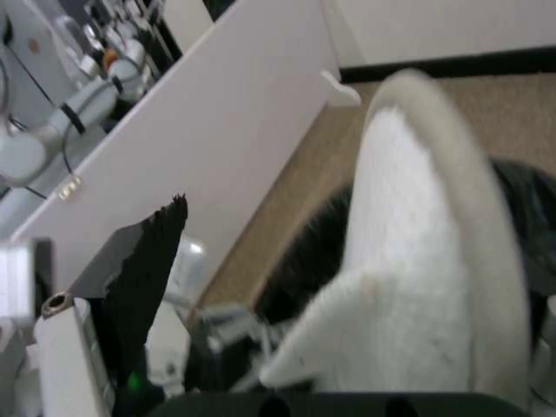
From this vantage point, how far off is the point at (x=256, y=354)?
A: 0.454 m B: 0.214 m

B: 0.214 m

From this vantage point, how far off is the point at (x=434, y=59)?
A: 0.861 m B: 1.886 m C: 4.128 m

A: 0.861 m

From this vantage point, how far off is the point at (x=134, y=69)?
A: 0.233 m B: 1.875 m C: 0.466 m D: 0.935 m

D: 0.935 m

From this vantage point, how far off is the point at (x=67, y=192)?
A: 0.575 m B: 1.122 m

A: 0.575 m

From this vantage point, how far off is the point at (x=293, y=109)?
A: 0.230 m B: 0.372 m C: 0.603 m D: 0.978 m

D: 0.978 m

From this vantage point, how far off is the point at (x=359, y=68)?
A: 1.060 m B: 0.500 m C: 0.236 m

A: 1.060 m

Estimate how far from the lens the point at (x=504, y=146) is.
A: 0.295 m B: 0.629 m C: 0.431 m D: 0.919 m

B: 0.629 m

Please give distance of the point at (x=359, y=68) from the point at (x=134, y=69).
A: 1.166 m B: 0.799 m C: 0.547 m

B: 0.799 m

